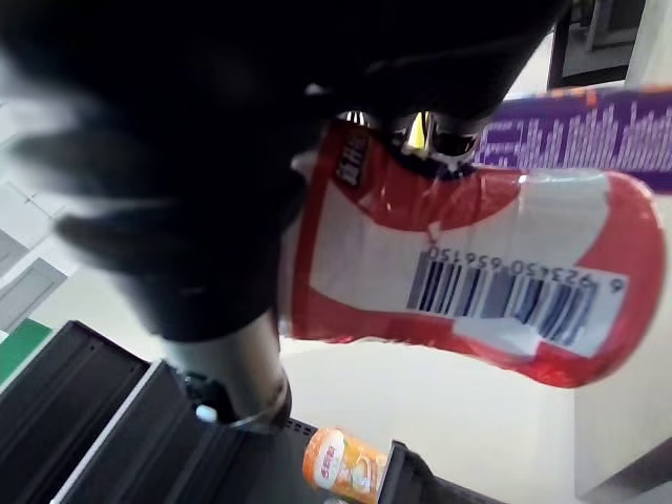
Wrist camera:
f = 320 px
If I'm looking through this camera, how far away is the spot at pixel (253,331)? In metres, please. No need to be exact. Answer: 0.07
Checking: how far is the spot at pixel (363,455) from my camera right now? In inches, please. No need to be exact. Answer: 15
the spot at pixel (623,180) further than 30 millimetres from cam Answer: yes
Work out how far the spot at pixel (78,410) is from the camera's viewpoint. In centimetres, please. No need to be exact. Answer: 56
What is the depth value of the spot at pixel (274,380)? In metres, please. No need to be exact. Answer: 0.08
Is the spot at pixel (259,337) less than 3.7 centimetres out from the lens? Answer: no
